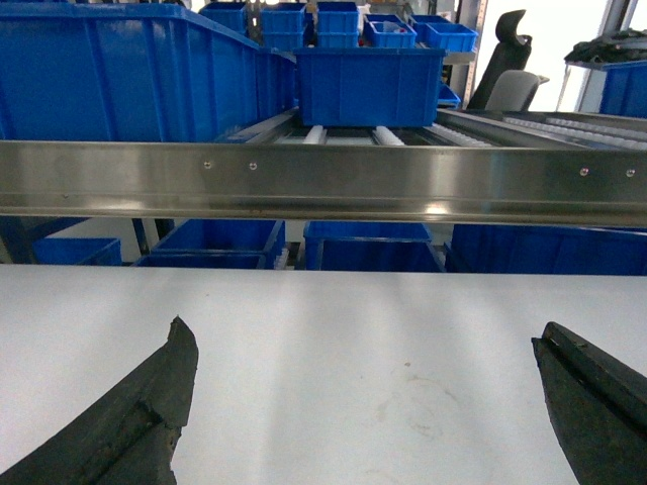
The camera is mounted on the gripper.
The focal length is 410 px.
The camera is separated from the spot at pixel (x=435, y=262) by 42.3 inches.
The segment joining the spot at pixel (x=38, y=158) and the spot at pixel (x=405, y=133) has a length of 26.1 inches.
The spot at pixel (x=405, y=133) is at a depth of 35.0 inches.
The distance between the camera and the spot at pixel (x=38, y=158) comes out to 19.7 inches.
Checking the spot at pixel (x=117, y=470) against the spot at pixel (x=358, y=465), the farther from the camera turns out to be the spot at pixel (x=358, y=465).
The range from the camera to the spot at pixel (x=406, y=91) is 35.5 inches.
